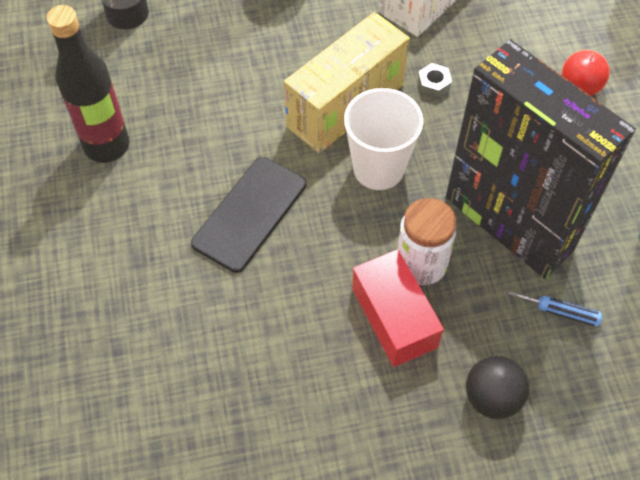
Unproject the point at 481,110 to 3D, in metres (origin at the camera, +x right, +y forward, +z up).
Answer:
(0.168, 0.941, 0.135)

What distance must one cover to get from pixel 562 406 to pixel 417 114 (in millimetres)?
368

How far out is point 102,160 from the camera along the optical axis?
113.8 cm

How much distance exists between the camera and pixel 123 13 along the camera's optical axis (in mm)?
1226

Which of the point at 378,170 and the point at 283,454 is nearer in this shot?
the point at 283,454

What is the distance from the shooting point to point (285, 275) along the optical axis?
1.064m

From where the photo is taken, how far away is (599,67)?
1.151 metres

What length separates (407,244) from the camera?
3.247 feet

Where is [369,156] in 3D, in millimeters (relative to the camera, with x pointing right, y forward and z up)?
(57, 1046, 97)

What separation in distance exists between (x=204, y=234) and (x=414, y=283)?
0.859ft

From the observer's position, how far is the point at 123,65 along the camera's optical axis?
1.221 metres

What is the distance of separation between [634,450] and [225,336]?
461 millimetres

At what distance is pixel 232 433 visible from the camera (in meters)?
0.970

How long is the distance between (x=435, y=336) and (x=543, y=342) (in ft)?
0.439

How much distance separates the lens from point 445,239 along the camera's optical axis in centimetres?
97.0

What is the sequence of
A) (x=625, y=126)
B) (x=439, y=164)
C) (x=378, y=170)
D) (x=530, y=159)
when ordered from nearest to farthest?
1. (x=625, y=126)
2. (x=530, y=159)
3. (x=378, y=170)
4. (x=439, y=164)

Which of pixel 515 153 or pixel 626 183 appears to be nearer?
pixel 515 153
